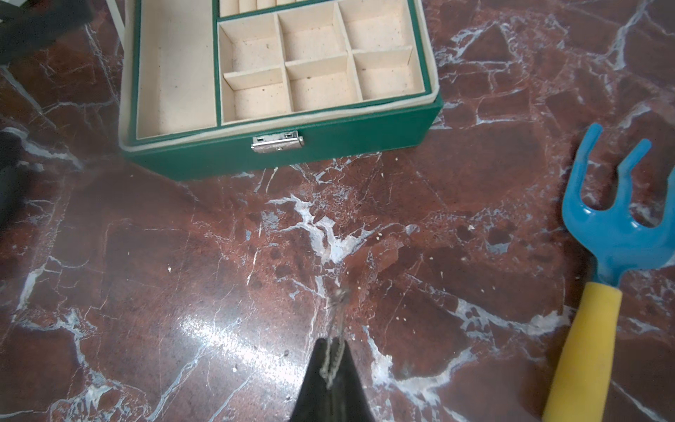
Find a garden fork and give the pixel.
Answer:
(613, 226)

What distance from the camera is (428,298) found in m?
0.193

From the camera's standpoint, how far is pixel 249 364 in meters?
0.197

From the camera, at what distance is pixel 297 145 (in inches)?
6.80

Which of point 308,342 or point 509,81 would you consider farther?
point 509,81

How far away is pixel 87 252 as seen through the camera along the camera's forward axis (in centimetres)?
22.6

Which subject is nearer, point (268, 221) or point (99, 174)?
point (268, 221)

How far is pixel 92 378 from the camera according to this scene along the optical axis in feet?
0.676

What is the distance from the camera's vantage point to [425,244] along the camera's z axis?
20.0cm

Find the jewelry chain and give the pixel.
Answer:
(332, 362)

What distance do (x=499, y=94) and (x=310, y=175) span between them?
0.185m

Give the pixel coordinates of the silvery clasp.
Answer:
(276, 141)

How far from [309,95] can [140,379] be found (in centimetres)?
26.3

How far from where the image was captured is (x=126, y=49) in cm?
18.3

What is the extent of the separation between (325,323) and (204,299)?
0.355 ft

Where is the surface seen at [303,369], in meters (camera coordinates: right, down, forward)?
(-0.022, 0.119, 0.193)

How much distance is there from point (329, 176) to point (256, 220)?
0.249 ft

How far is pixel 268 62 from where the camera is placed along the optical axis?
0.633 ft

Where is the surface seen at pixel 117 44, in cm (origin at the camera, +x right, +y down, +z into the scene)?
(-23.7, -17.5, 26.3)

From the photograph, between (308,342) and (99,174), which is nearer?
(308,342)
